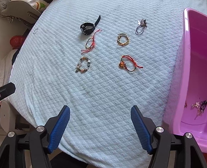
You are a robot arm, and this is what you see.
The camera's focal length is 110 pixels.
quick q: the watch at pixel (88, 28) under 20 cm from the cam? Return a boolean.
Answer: false
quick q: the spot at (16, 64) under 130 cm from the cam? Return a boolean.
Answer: true
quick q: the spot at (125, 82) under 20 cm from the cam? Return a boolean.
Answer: false
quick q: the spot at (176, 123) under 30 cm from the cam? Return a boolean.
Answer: true
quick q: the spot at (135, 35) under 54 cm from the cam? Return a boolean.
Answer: true
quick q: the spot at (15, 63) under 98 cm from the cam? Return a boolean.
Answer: true
